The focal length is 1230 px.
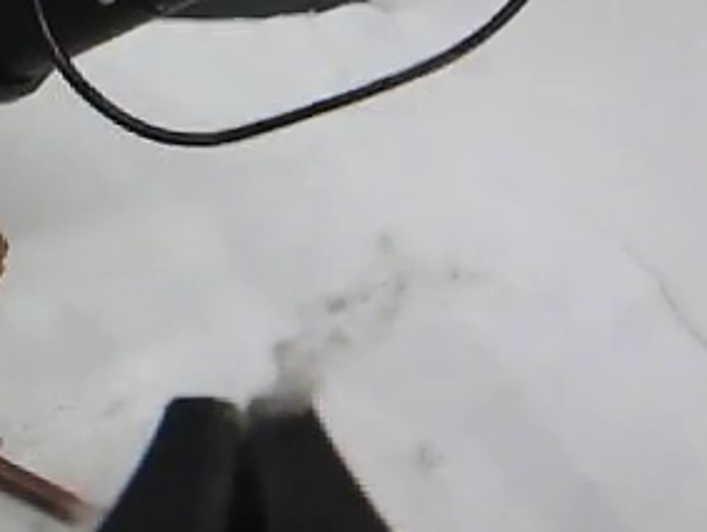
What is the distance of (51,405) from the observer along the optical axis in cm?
47.1

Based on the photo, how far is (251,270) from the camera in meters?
0.606

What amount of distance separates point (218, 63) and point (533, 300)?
9.23 inches

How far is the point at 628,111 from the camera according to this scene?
834 millimetres

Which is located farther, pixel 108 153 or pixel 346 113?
pixel 346 113

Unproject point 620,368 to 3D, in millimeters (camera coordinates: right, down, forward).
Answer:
(155, 59, 760)

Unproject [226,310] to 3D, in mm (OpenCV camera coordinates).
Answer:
(-59, 21, 575)

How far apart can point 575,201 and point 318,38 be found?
21.0 centimetres

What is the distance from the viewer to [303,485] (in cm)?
9.9

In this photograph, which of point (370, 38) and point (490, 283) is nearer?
point (490, 283)

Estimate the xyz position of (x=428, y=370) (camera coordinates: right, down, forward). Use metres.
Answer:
(0.037, 0.052, 0.640)

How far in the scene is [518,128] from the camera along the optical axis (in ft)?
2.897

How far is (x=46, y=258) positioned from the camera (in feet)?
1.716

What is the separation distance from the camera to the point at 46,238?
531 millimetres

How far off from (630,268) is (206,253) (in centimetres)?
37.2

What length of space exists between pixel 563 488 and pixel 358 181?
8.10 inches

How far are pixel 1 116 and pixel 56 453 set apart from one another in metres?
0.187

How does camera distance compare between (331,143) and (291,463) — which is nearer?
(291,463)

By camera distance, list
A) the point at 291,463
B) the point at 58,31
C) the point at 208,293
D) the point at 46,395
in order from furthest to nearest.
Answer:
the point at 208,293 > the point at 46,395 > the point at 58,31 > the point at 291,463

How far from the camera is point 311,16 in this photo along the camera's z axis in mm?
845

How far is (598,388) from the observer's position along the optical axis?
0.730 m

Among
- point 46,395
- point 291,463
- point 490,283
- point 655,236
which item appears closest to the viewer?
point 291,463

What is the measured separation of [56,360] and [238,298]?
12.1 cm
